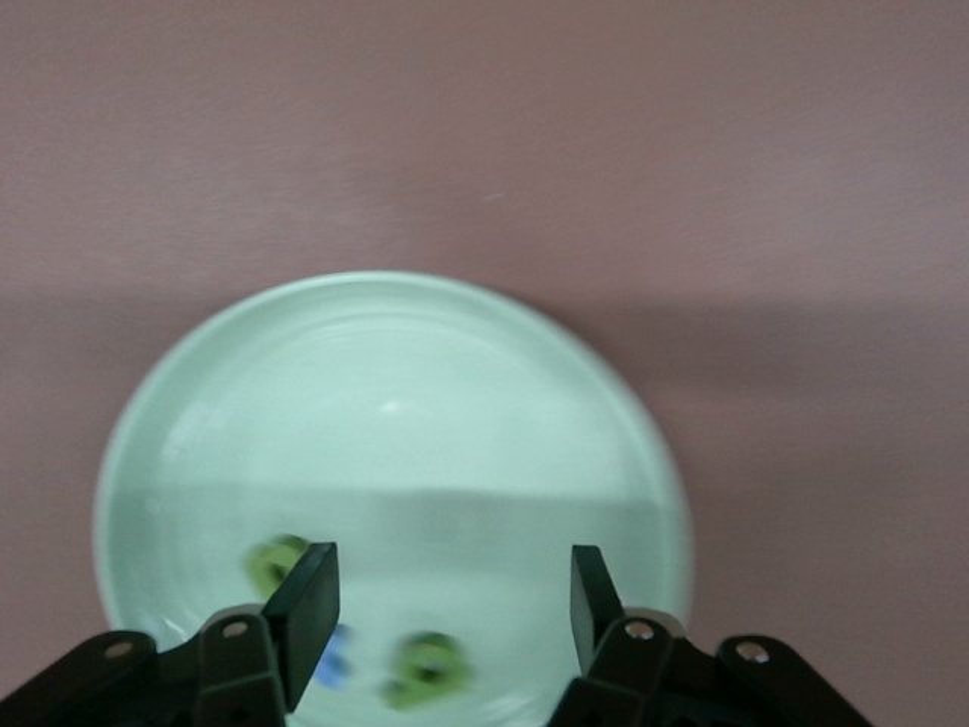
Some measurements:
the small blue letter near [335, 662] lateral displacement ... 4.9 cm left.
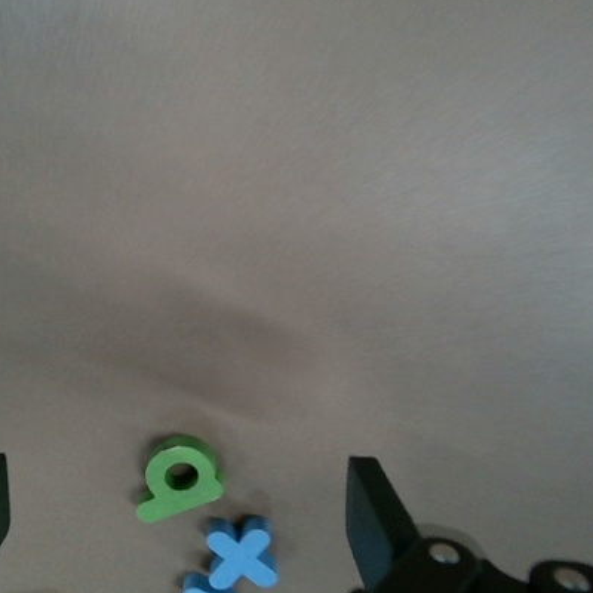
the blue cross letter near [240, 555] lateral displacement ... 2.0 cm right.
